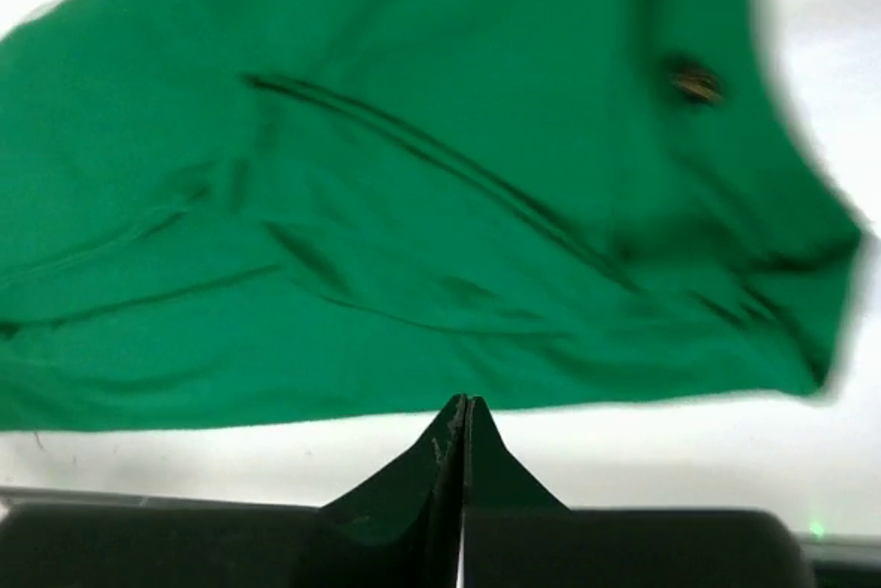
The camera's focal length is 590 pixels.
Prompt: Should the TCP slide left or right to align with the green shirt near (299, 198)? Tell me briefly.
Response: Easy: left.

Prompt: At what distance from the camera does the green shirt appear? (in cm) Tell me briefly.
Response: Looks like 25.4 centimetres.

